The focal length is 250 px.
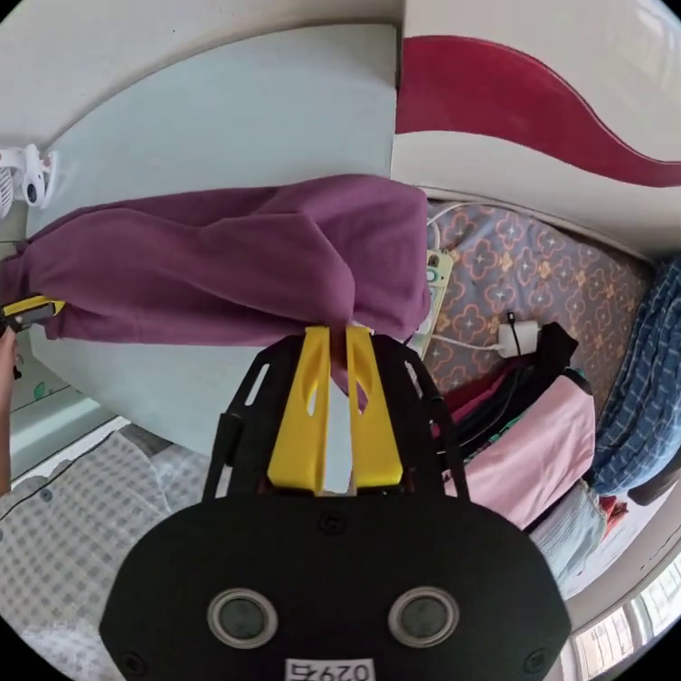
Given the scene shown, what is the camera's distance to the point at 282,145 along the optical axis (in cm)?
19.3

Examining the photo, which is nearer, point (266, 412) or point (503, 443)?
point (266, 412)

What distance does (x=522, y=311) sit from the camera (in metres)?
0.394

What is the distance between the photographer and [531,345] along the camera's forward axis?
383 millimetres

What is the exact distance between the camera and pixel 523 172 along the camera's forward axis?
252mm

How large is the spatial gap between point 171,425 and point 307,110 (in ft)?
1.358

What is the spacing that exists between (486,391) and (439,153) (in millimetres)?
384

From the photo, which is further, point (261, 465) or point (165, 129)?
point (165, 129)

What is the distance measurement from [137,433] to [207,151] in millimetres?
409

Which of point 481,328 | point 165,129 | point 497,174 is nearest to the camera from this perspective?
point 165,129

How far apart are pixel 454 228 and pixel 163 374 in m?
0.494

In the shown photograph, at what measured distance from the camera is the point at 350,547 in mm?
42

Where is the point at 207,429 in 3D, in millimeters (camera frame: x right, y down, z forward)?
(-168, 115, 286)

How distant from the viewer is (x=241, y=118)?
0.616ft

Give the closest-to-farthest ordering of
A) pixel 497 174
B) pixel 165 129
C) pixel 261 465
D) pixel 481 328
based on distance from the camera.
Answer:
pixel 261 465, pixel 165 129, pixel 497 174, pixel 481 328

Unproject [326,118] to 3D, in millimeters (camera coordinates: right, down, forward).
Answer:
(-12, -209, 181)

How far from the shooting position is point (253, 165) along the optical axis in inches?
7.94

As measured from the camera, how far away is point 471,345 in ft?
1.377

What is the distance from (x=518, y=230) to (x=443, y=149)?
0.211 metres

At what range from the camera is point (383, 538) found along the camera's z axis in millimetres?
44

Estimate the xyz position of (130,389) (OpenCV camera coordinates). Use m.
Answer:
(-0.308, 0.077, 0.292)

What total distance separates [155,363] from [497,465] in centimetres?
50.3

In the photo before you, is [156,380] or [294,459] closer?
[294,459]
